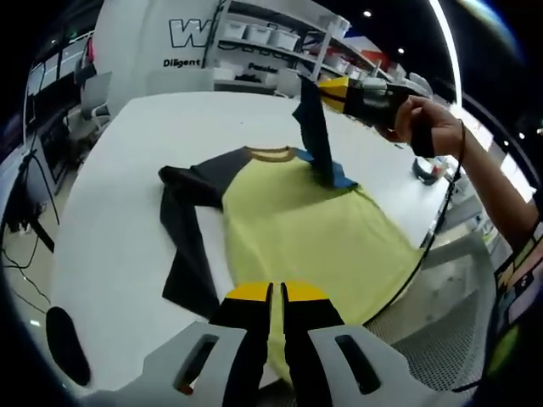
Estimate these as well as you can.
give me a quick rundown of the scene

A long-sleeved shirt with a yellow body and dark sleeves lies on a white table, with gripper jaws in the foreground. On the right, a hand holds a black and yellow device that's lifting one of the sleeves. Shelves with white bins and some chairs are in the background.

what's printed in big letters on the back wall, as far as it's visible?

A large W, partly cut off

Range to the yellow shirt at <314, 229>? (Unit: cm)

Roughly 27.8 cm.

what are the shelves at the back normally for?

Storing bins and other items

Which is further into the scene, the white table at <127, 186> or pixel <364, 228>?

Pixel <364, 228> is further away.

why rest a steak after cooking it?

So it keeps its juices when cut

